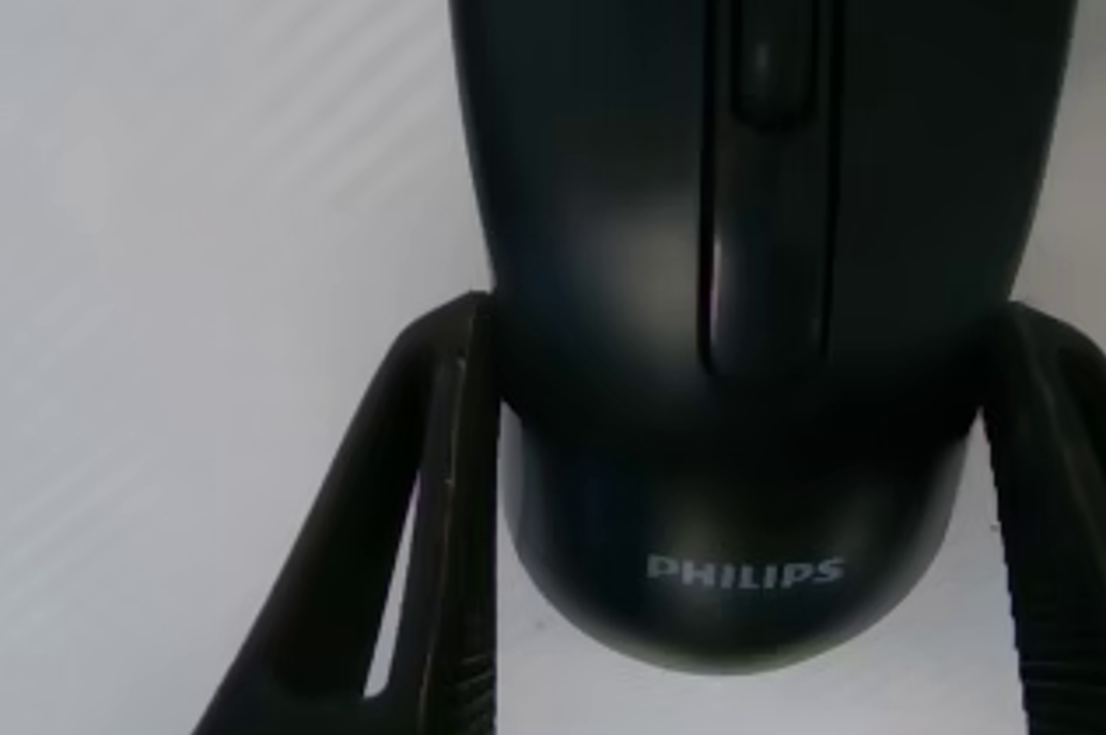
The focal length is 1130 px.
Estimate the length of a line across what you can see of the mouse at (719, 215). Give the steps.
Actual size ≈ 5.3 cm
Edge pixels: (481, 215), (1034, 215)
Apparent size = 1034 − 481 = 553 px
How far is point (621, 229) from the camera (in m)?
0.101
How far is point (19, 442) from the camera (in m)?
0.172
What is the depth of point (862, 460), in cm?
11.0
